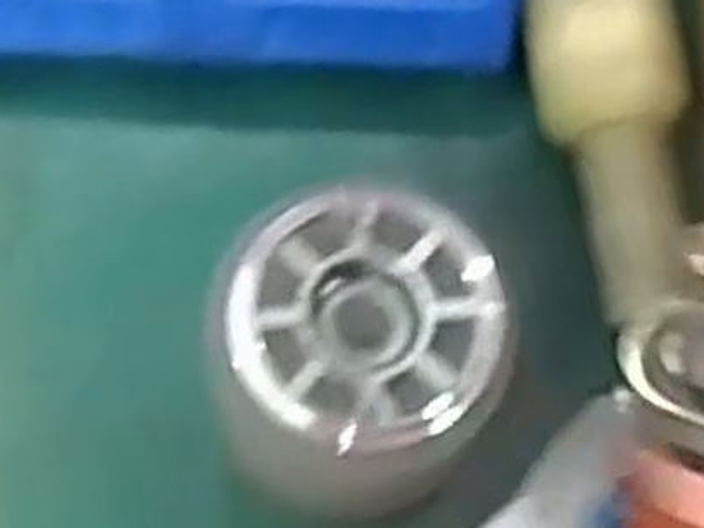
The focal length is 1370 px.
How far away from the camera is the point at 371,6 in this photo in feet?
1.484

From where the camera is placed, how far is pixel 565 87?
45.9 cm

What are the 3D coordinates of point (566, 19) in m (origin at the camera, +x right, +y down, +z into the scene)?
(0.072, -0.082, 0.460)

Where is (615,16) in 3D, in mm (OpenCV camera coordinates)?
(87, -82, 457)

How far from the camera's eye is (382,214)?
0.389 m

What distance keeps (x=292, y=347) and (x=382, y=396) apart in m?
0.028

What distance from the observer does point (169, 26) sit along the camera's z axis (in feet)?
1.502

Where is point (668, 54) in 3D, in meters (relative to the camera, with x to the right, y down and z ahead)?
(0.104, -0.069, 0.457)

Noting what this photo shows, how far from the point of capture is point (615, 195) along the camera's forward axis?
1.480ft

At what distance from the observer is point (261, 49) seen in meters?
0.459

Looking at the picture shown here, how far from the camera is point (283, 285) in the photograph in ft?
1.279

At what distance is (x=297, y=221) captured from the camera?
38.8 cm

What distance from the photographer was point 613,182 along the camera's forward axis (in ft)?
1.482
